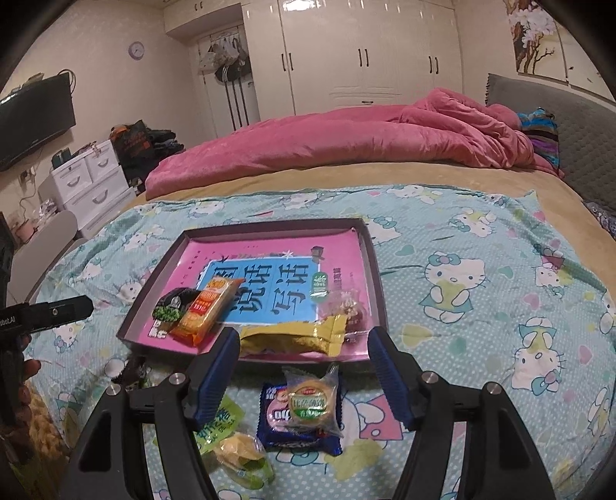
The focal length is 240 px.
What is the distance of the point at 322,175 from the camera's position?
563 mm

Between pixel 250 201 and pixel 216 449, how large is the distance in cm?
46.9

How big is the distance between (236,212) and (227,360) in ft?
1.377

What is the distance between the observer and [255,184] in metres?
0.565

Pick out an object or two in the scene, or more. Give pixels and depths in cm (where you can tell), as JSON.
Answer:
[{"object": "dark-rimmed tray", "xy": [270, 224], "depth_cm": 36.6}, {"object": "pink quilt", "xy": [347, 142], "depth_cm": 60.9}, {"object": "green packet", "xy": [220, 421]}, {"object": "orange biscuit packet", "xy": [210, 308], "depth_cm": 24.4}, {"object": "blue packet", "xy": [277, 423], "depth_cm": 15.9}, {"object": "yellow packet", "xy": [293, 339], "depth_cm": 18.7}]

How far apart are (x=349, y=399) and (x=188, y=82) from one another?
3651mm

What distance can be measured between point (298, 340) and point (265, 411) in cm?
6.8

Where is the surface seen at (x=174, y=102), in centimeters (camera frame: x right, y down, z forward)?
(-157.6, -201.8, 199.0)

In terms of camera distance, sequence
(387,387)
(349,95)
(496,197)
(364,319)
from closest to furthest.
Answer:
1. (387,387)
2. (364,319)
3. (496,197)
4. (349,95)

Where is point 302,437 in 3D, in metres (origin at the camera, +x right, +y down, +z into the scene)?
(-0.003, 0.130, 0.149)

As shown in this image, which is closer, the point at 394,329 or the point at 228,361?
the point at 228,361

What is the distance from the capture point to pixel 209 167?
0.613 metres

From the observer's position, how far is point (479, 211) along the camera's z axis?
0.374 metres

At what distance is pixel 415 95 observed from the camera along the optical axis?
74.30 inches

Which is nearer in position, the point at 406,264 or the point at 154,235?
the point at 406,264

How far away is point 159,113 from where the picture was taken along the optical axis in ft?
5.866

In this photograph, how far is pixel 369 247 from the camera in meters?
0.304

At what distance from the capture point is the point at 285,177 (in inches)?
22.54
